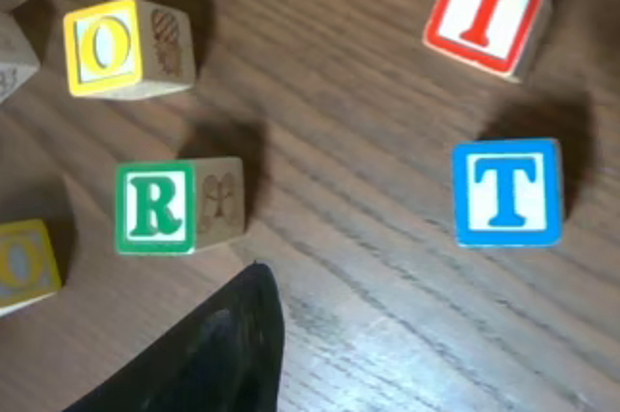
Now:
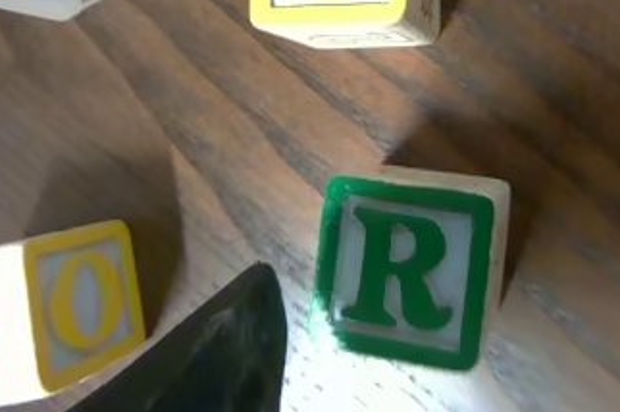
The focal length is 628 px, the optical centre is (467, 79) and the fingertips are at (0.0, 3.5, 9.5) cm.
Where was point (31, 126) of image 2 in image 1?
out of view
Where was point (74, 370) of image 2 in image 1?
[12, 298]
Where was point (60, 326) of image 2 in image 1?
[2, 276]
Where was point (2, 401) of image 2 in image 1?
out of view
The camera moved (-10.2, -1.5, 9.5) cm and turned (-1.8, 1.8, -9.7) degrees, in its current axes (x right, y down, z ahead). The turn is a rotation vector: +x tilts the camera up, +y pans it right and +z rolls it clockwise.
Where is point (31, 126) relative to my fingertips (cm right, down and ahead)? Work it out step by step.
In image 1: out of view, so can't triangulate
Estimated depth ≈ 15.2 cm
Right of the camera ≈ -10.7 cm
Down from the camera ≈ 1.1 cm
Offset = (right, down, depth) − fingertips = (-10.7, 1.1, 15.2) − (0.0, 3.5, 9.5) = (-10.7, -2.4, 5.7) cm
Between the fingers? no
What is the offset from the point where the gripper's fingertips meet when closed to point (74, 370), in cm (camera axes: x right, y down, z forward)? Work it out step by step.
In image 1: (12, 298)
Lens distortion: small
With the camera's turn undone = (12, 298) rotated by (1.8, -1.8, 9.7) degrees = (-44, 199)
Disparity in y = 199 − 370 = -171 px
Pixels from centre = 199 − 79 = 120 px
Depth = (focal length × move down − pixels from centre × move ahead) / disparity = (628 × (-1.5) − 120 × 9.5) / (-171) = (-942 − 1140) / (-171) = -2082 / (-171) = 12.2 cm
Right of the camera ≈ -7.8 cm
Down from the camera ≈ 5.7 cm
Offset = (right, down, depth) − fingertips = (-7.8, 5.7, 12.2) − (0.0, 3.5, 9.5) = (-7.8, 2.2, 2.7) cm
Between the fingers? no
